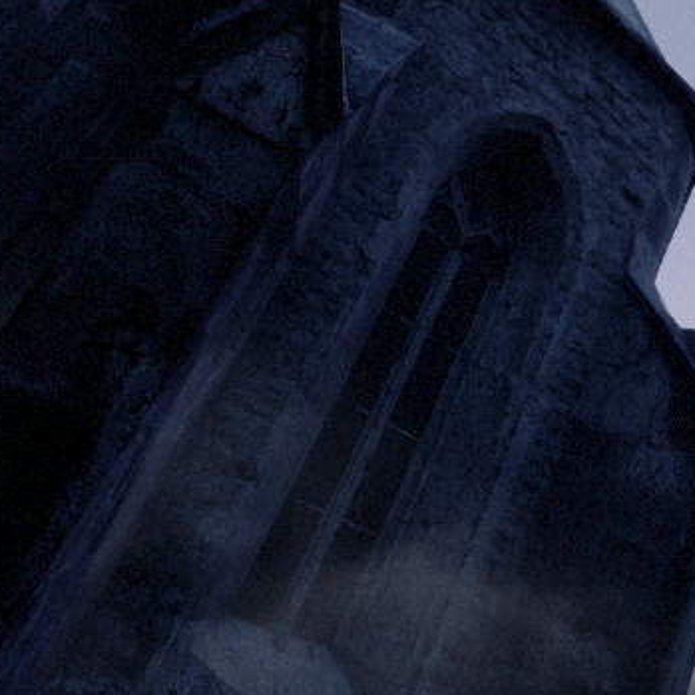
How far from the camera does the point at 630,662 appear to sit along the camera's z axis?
11.2ft

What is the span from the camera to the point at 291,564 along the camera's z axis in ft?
13.2

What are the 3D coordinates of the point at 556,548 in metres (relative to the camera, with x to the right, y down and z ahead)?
(1.30, 1.22, 3.92)

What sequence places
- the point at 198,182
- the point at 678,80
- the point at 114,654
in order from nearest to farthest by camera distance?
the point at 198,182 → the point at 114,654 → the point at 678,80

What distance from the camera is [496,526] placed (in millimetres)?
3978

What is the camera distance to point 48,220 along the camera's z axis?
14.3ft

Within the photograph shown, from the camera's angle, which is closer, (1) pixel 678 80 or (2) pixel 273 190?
(2) pixel 273 190

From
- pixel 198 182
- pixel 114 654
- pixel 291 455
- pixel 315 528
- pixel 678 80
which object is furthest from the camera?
pixel 678 80

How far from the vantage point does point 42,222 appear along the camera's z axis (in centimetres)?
437

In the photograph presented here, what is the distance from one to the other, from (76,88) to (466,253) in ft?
9.52

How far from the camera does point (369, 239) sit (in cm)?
371

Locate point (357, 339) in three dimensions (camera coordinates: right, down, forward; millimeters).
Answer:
(84, -69, 4017)

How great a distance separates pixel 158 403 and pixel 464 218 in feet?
9.58

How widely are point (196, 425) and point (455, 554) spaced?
5.80ft

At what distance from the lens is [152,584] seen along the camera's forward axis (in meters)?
3.31

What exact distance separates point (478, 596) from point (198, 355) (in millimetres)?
2484

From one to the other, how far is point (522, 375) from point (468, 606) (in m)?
1.44

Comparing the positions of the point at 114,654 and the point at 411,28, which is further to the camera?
the point at 411,28

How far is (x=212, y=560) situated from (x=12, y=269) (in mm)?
2285

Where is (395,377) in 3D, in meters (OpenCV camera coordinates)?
(0.34, 0.18, 4.28)

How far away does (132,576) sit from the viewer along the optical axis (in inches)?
129

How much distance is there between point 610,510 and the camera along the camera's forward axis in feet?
12.5

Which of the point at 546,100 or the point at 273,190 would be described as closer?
the point at 273,190
